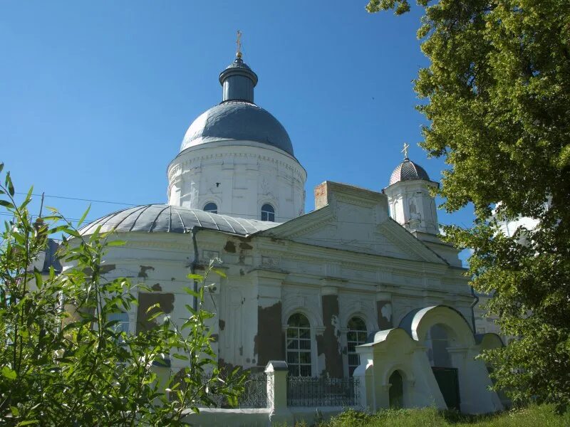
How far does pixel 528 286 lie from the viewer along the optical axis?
27.8 feet

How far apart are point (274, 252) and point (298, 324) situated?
8.00 feet

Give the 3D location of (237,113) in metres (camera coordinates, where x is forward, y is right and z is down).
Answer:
(23.36, -2.25, -4.76)

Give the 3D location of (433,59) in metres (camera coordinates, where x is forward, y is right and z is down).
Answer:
(10.04, 3.04, -3.15)

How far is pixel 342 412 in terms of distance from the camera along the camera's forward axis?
11.7 m

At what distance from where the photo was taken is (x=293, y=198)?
74.8 ft

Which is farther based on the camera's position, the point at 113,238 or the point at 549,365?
the point at 113,238

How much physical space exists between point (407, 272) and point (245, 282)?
6774mm

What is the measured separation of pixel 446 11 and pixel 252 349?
9968mm

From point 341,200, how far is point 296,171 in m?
6.36

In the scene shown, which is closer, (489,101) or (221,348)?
(489,101)

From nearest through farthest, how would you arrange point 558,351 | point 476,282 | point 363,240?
point 558,351
point 476,282
point 363,240

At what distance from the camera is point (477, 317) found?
30.5m

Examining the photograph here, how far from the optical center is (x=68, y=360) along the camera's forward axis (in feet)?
10.3

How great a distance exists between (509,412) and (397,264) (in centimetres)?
671

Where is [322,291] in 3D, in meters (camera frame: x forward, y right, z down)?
(16.02, 1.22, 2.54)

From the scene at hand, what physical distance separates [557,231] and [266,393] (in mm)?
6959

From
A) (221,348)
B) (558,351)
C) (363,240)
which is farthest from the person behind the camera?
(363,240)

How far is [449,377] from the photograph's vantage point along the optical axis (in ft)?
49.0

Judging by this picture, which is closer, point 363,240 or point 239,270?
point 239,270

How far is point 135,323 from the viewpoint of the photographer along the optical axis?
43.0 feet

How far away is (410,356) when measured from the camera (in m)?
13.7

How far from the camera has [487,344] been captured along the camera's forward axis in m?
15.7
